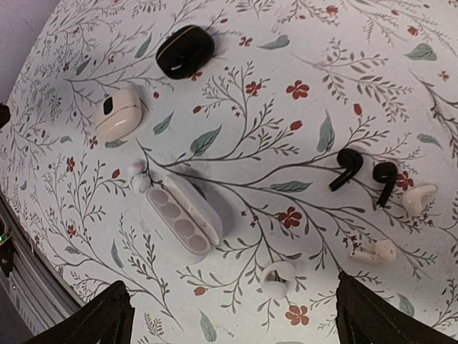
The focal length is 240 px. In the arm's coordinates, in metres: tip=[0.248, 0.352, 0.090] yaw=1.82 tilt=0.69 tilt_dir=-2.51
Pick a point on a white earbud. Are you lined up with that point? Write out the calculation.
White earbud: pixel (275, 289)
Going straight down, the gripper lands at: (264, 263)
Offset right in the image ~ 0.009 m
Offset up in the image ~ -0.019 m
Image right, in the arm's axes = (cos(yaw), sin(yaw)) = (cos(1.82), sin(1.82)) = (-0.247, 0.969)
Image up, in the arm's axes = (-sin(yaw), cos(yaw)) = (-0.969, -0.247)
Move = offset right * image right + offset up * image up = 0.009 * (-0.247, 0.969) + (-0.019) * (-0.969, -0.247) = (0.016, 0.013) m
New position = tip + move = (0.248, 0.352) + (0.016, 0.013) = (0.264, 0.365) m
Distance to move = sqrt(0.016**2 + 0.013**2) = 0.021 m
Lined up (within 0.02 m)? 0.021 >= 0.02, so no
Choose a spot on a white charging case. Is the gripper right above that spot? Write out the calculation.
White charging case: pixel (118, 116)
Going straight down, the gripper lands at: (264, 263)
Offset right in the image ~ -0.119 m
Offset up in the image ~ 0.122 m
Image right, in the arm's axes = (cos(yaw), sin(yaw)) = (cos(1.82), sin(1.82)) = (-0.247, 0.969)
Image up, in the arm's axes = (-sin(yaw), cos(yaw)) = (-0.969, -0.247)
Move = offset right * image right + offset up * image up = -0.119 * (-0.247, 0.969) + 0.122 * (-0.969, -0.247) = (-0.089, -0.145) m
New position = tip + move = (0.248, 0.352) + (-0.089, -0.145) = (0.159, 0.207) m
Distance to move = sqrt((-0.089)**2 + (-0.145)**2) = 0.170 m
Lined up (within 0.02 m)? 0.170 >= 0.02, so no
